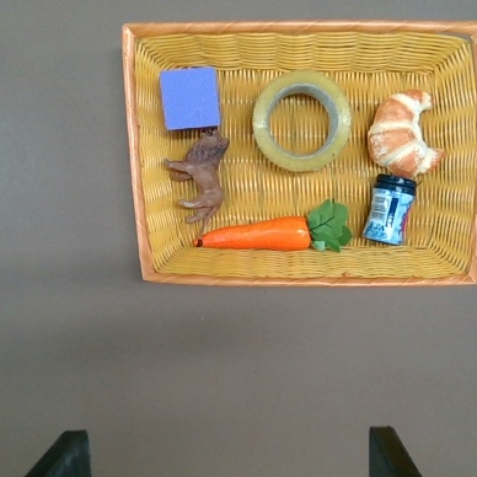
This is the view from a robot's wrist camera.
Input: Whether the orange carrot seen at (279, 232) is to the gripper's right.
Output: Yep
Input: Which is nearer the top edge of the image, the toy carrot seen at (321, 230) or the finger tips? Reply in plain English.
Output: The toy carrot seen at (321, 230) is closer to the top edge than the finger tips.
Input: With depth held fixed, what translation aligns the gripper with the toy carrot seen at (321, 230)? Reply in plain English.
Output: The offset is 8.6 centimeters to the right and 5.0 centimeters up.
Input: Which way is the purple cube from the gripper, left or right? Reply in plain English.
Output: I'd say left.
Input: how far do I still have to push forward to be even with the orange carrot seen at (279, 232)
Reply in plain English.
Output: Around 41.7 centimeters to go.
